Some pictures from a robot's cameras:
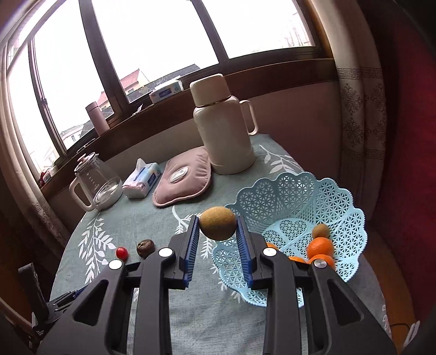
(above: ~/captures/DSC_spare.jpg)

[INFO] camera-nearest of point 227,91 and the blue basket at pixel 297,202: the blue basket at pixel 297,202
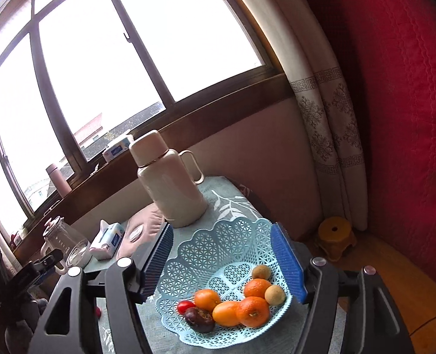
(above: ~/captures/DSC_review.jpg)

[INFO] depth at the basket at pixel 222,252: 308 millimeters
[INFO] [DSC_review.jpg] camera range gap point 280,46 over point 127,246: 145 millimeters
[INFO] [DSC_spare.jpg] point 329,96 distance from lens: 591 millimeters
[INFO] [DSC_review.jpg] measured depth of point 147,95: 730 millimeters
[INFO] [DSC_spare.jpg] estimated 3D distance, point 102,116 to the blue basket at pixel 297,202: 795 millimeters
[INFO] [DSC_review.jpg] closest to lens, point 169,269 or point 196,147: point 169,269
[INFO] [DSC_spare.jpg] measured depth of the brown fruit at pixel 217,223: 110 millimeters
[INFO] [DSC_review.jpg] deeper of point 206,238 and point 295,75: point 295,75
